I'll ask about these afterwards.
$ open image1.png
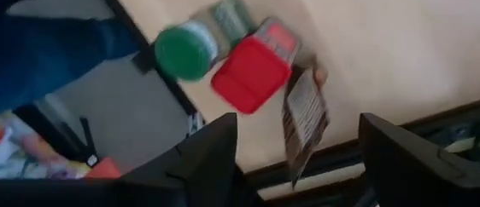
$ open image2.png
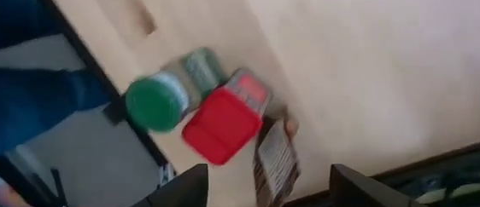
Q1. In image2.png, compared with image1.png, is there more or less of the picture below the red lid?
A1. less

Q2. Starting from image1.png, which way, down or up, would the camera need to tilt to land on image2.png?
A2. up

